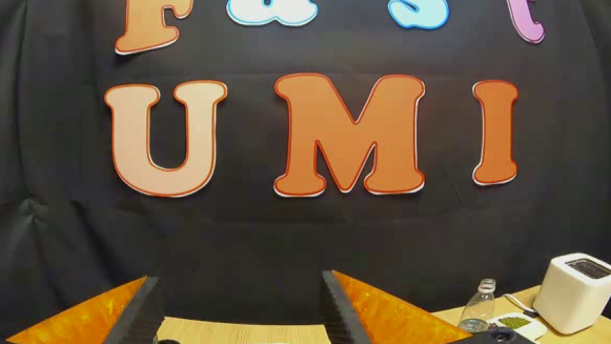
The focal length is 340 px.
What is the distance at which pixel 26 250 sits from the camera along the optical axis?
572mm

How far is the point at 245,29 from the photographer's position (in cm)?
69.4

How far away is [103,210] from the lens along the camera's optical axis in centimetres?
72.5

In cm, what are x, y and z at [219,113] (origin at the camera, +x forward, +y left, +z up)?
(70.7, 18.8, 14.6)

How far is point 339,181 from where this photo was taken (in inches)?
28.64

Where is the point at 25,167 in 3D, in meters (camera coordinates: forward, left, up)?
(0.605, 0.664, -0.015)

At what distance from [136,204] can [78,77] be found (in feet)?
1.345

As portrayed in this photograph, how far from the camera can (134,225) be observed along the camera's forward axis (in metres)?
0.731

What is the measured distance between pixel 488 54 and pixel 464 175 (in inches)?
13.43

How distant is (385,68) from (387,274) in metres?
0.537

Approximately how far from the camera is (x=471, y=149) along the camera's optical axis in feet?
2.387

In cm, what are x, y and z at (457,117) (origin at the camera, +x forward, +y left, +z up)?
(72.0, -36.2, 12.8)

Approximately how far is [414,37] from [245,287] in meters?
0.777

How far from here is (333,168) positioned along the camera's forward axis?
2.374 ft

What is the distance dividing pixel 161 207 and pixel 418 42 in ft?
2.442

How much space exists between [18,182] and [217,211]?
497 mm

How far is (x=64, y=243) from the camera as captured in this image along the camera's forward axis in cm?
67.5

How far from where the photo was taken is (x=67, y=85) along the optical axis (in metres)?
0.677
